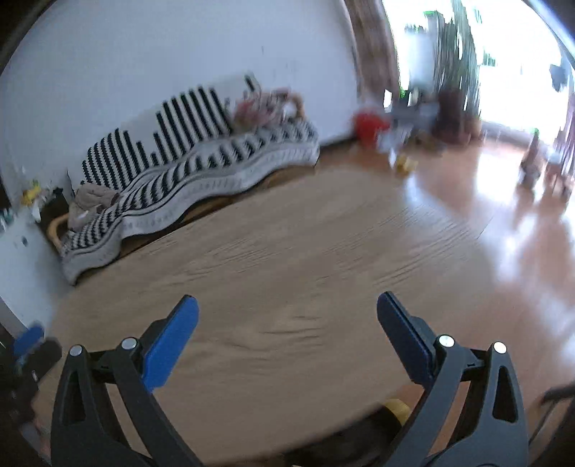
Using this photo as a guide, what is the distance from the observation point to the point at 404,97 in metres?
1.905

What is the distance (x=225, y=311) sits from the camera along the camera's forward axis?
31.1cm

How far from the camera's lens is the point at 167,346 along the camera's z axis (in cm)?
7.3

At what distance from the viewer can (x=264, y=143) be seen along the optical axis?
103.2 cm

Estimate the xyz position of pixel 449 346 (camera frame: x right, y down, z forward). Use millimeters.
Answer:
(60, 41, 58)

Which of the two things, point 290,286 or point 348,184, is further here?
point 348,184

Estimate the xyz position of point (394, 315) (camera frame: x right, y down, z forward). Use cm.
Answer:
(4.8, 3.6, 8.6)

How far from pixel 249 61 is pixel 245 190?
48.47 inches

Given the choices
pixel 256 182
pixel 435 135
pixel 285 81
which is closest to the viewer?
pixel 256 182

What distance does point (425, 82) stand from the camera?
1663 millimetres

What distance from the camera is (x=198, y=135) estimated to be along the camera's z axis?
4.290 feet

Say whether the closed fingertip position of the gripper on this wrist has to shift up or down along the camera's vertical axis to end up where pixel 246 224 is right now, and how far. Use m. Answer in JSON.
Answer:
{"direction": "up", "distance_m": 0.061}

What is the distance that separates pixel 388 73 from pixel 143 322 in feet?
8.297

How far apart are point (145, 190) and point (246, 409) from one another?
110.1cm

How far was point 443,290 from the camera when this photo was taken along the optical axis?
23.9 centimetres

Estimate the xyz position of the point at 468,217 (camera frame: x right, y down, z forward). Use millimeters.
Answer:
(1012, -101, 933)

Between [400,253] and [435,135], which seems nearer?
[400,253]

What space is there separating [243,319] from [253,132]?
116.9 cm

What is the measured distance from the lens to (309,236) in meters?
0.404

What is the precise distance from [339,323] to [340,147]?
2193mm

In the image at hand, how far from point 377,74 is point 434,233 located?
2226 mm

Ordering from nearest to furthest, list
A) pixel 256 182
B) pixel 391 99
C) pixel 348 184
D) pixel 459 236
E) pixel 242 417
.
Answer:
1. pixel 242 417
2. pixel 459 236
3. pixel 348 184
4. pixel 256 182
5. pixel 391 99

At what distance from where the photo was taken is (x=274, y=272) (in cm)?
35.4

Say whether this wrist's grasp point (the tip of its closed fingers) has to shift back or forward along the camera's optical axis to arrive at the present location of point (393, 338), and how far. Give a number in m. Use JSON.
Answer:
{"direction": "back", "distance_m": 0.045}

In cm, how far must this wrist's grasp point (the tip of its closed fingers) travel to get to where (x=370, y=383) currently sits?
15.8

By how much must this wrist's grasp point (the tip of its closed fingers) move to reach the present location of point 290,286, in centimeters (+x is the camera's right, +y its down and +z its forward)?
(0.2, 3.9, 19.3)

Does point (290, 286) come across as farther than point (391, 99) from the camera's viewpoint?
No
